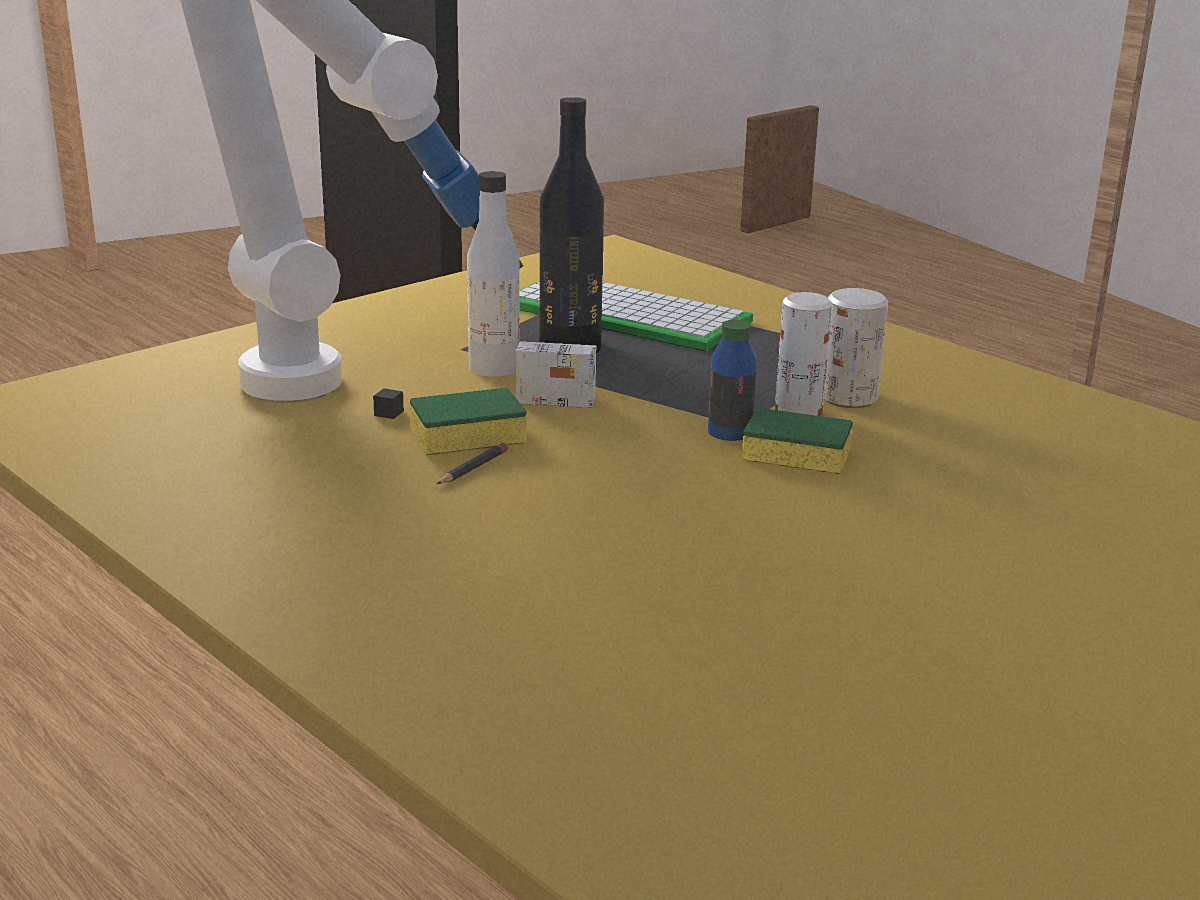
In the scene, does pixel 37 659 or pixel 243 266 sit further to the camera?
pixel 37 659

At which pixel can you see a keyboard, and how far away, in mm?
[654, 315], 1895 mm

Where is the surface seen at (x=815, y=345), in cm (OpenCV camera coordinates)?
(23.0, -11.2, 159.6)

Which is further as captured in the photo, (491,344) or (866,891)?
(491,344)

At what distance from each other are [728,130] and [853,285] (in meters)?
1.493

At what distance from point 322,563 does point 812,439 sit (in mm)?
509

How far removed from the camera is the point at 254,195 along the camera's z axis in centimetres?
156.7

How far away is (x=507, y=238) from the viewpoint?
1.687 metres

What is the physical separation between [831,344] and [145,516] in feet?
2.463

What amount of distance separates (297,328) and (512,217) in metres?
3.587

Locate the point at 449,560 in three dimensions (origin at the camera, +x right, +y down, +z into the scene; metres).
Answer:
(-0.134, 0.099, 1.333)

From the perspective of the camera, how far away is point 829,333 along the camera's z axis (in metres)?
1.607

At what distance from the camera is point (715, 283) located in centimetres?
207.5

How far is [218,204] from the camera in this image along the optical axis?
494.5 cm

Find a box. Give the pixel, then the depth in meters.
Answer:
(556, 374), 1.646 meters

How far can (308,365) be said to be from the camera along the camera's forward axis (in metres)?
1.664

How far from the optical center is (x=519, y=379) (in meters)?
1.653

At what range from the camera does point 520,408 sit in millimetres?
1560

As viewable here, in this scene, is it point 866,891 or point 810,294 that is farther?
point 810,294
